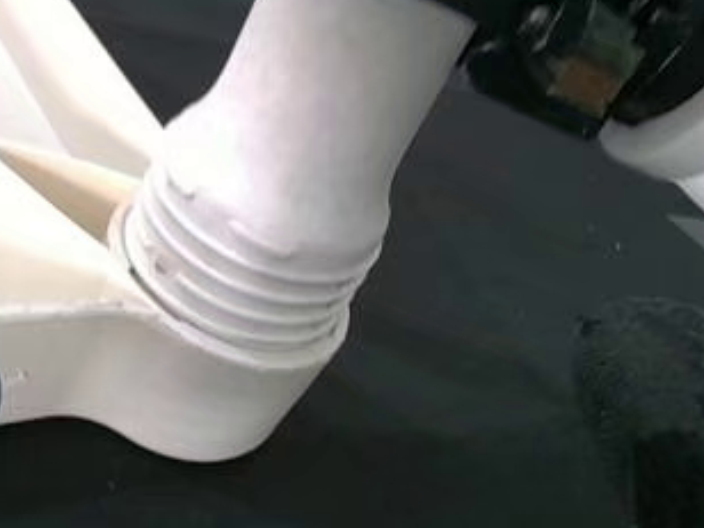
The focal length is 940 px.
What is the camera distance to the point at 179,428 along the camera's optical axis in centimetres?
18.4

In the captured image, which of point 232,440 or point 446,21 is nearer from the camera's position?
point 446,21

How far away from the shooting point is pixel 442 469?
22.0 cm

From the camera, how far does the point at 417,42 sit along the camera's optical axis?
0.469 feet

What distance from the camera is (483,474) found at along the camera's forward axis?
0.227 meters

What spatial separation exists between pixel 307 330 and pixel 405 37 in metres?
0.064

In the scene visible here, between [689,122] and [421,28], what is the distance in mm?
39

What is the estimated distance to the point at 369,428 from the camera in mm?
220

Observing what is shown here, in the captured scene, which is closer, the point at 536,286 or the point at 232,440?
the point at 232,440

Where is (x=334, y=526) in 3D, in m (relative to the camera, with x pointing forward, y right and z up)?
(0.194, -0.004, -0.054)

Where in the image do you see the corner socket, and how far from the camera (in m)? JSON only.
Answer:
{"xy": [174, 382], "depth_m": 0.178}

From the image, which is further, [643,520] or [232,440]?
[232,440]

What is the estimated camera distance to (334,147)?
0.159m

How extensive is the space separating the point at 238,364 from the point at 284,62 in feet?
0.191

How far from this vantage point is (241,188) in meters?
0.165

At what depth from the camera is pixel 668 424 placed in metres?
0.086

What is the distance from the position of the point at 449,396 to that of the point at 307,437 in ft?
0.167

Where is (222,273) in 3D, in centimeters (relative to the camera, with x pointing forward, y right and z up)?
(17.0, -2.4, -0.2)
